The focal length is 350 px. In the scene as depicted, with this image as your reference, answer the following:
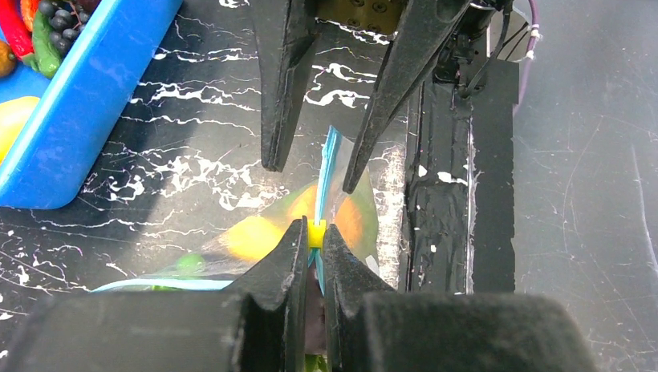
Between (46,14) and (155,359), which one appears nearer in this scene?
(155,359)

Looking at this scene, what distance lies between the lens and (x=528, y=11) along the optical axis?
1.643ft

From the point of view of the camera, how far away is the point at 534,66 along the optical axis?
0.48 metres

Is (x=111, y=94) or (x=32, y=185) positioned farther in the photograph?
(x=111, y=94)

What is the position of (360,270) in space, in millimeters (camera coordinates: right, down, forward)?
(8, 23, 93)

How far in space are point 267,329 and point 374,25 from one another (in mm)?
149

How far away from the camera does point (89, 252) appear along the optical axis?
0.38 meters

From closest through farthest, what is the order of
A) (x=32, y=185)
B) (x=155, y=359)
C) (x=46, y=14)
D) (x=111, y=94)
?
(x=155, y=359) → (x=32, y=185) → (x=111, y=94) → (x=46, y=14)

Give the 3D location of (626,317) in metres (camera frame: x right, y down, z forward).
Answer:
(0.337, 0.150, 0.397)

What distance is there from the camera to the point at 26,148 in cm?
28.3

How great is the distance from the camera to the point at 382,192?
41.9cm

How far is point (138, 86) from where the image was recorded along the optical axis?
43.9 cm

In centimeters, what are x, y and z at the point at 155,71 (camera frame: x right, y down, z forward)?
(-22.8, -15.0, 44.6)

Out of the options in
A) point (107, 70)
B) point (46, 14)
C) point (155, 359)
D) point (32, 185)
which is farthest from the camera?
point (46, 14)

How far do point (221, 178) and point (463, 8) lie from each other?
1.161 feet

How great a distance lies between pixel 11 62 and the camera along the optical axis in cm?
41.8

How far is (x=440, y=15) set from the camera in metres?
0.11

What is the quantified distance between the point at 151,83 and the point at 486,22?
443mm

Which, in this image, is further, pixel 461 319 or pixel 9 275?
pixel 9 275

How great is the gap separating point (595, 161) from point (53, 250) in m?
0.66

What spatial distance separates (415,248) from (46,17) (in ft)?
1.76

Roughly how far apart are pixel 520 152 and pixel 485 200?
8.3 centimetres

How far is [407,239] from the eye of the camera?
408mm
